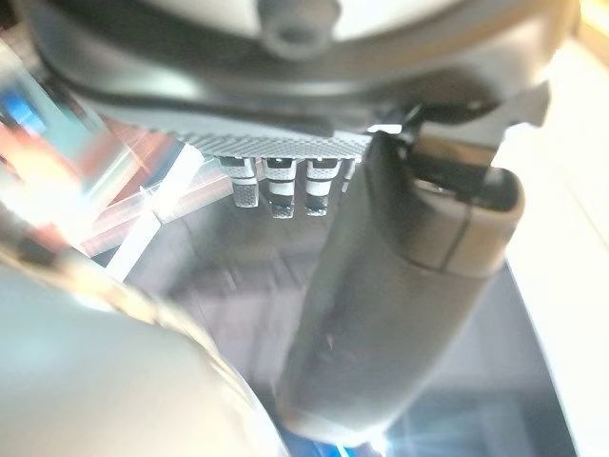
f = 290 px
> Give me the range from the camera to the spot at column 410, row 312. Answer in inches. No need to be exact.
Roughly 3 in from the viewpoint.
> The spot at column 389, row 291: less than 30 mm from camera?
No.
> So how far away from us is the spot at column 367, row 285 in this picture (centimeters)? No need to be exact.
That's 7 cm.
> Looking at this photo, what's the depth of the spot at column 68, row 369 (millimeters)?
The depth is 179 mm.
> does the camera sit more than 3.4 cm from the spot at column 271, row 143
Yes.
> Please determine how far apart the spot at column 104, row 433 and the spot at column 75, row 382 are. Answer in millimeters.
Around 35 mm, point to point.
